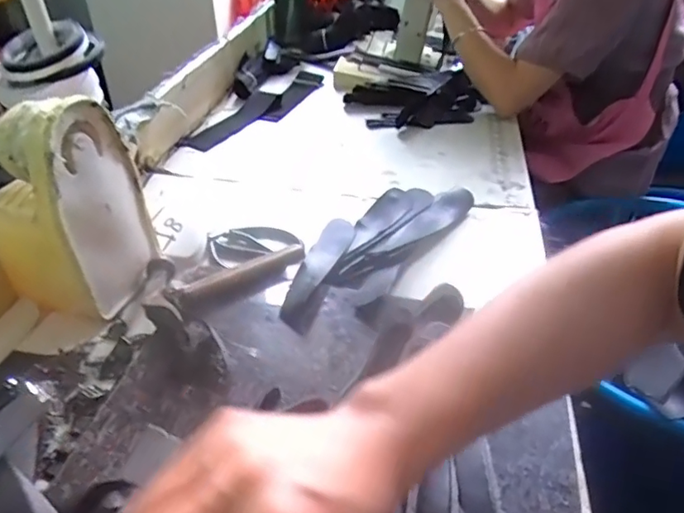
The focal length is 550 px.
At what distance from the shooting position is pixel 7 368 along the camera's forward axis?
0.468m

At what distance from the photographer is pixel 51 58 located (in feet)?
1.953

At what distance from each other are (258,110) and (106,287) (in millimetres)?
525

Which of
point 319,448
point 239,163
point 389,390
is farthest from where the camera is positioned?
point 239,163

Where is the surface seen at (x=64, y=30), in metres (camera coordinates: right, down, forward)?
(-0.304, -0.248, 0.605)

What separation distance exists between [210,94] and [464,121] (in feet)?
1.425

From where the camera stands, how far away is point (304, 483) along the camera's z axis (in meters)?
0.218

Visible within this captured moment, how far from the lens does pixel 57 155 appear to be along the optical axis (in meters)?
0.445

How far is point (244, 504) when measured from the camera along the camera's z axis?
0.677ft

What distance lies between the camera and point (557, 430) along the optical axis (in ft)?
1.374

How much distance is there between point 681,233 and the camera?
1.011 ft

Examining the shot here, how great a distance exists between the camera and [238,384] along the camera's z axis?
17.80 inches

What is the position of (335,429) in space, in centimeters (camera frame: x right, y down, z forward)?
(-0.3, 8.2, 26.0)

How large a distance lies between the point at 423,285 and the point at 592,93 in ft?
1.907

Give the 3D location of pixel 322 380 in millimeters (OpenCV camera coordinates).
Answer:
(-16, 103, 458)

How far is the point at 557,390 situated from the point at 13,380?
43.0 cm

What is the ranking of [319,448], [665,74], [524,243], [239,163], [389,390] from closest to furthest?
[319,448], [389,390], [524,243], [239,163], [665,74]

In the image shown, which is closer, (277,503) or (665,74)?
(277,503)

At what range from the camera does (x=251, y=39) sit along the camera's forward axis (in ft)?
3.609

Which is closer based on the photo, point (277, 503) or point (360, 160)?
point (277, 503)

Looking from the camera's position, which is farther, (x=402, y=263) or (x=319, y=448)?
(x=402, y=263)

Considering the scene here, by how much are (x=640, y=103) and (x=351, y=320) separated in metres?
0.694

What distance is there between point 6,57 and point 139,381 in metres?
0.391
